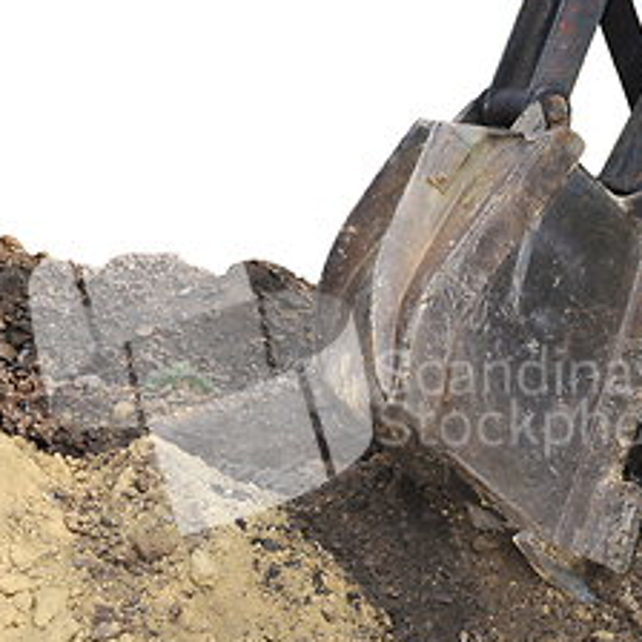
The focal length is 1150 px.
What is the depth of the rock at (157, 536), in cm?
374.3
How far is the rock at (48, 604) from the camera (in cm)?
348.8
